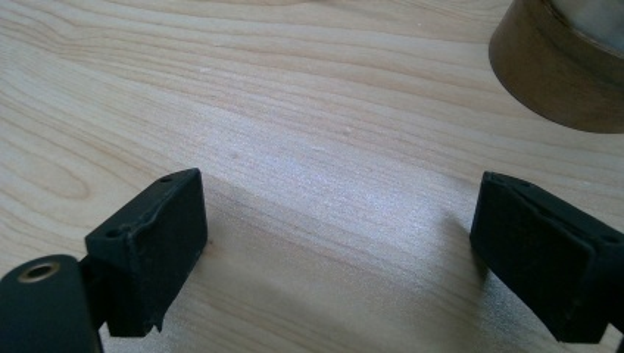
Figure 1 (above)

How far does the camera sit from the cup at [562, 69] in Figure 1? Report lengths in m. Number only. 0.107
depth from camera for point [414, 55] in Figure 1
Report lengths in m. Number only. 0.136
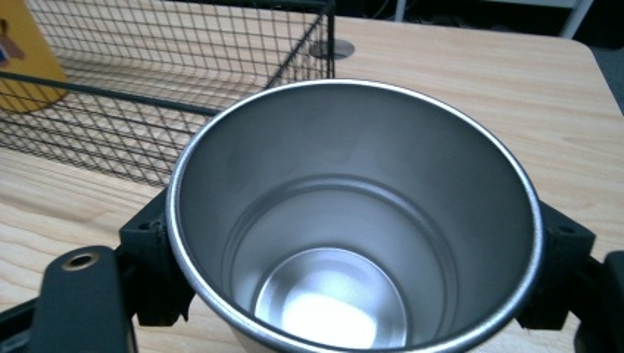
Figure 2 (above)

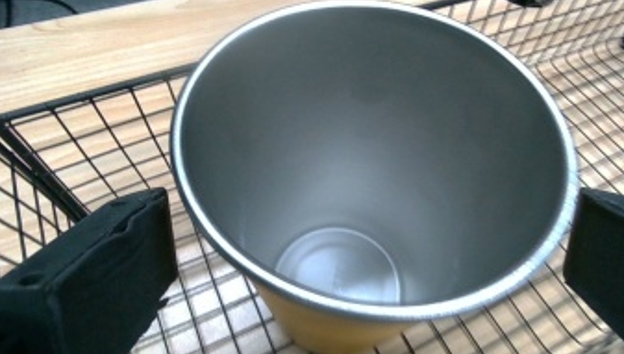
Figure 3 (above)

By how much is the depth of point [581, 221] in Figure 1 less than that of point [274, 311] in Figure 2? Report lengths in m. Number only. 0.045
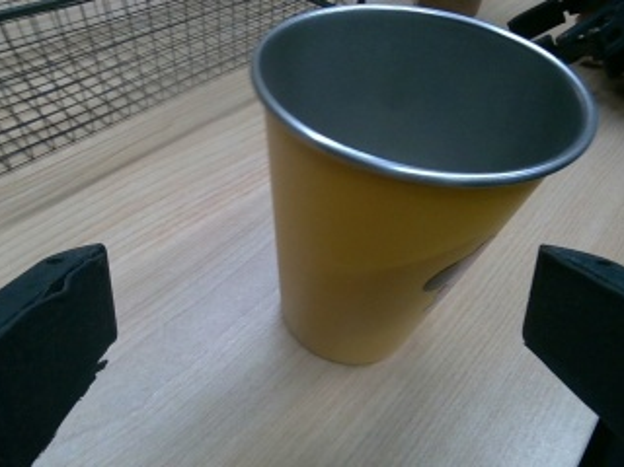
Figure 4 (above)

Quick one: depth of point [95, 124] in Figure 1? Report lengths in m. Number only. 0.120
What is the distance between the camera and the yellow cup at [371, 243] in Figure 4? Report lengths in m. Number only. 0.107
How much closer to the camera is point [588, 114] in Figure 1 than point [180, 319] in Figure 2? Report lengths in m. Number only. 0.045
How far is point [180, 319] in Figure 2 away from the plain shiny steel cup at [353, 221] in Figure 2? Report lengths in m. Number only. 0.106
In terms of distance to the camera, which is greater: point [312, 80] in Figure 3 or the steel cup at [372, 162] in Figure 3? steel cup at [372, 162] in Figure 3
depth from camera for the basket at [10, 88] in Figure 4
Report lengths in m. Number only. 0.277
